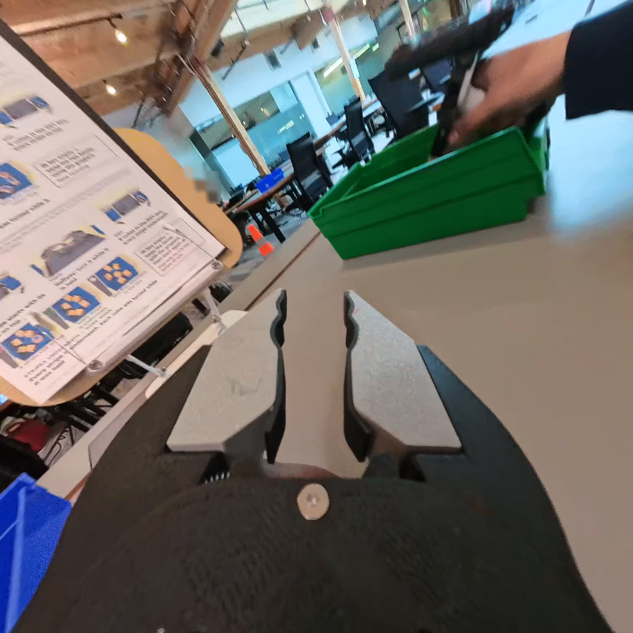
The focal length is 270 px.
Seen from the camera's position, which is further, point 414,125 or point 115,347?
point 414,125

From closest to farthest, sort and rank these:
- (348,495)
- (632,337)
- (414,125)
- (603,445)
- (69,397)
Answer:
(348,495) → (603,445) → (632,337) → (69,397) → (414,125)

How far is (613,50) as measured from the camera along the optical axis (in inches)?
9.06

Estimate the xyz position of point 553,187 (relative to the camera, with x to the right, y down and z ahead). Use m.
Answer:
(0.283, -0.155, 0.318)

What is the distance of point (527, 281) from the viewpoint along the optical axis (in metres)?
0.237

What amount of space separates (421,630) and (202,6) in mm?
6560

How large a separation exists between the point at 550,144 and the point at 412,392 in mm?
532

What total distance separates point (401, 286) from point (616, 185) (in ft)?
0.741

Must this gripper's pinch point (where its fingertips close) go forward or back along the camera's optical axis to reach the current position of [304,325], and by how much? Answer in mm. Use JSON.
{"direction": "forward", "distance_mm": 232}

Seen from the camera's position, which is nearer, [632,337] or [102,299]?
[632,337]

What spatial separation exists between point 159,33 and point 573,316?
6975mm

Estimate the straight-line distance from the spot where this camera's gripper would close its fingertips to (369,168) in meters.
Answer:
0.485

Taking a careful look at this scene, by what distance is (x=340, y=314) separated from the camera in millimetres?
358

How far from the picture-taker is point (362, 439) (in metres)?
0.072

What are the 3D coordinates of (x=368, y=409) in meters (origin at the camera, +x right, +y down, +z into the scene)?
(0.014, 0.025, 0.072)

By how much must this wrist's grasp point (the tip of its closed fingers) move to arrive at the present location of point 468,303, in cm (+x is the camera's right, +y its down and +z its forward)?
(14.6, 0.2, 10.2)

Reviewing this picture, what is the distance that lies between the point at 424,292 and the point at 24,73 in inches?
21.84

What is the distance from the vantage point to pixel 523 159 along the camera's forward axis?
256mm

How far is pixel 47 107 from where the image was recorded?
33.2cm

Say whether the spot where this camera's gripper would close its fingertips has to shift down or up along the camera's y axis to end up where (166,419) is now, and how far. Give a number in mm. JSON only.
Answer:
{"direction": "down", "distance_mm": 41}

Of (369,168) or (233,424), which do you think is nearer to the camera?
(233,424)

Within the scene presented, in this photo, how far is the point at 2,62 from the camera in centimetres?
32.1

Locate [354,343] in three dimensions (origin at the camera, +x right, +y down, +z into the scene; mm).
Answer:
(14, 10, 97)

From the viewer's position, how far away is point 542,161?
278 mm

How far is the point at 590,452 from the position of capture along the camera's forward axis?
138mm

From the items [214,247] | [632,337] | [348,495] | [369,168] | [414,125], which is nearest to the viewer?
[348,495]

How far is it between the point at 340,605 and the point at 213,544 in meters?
0.022
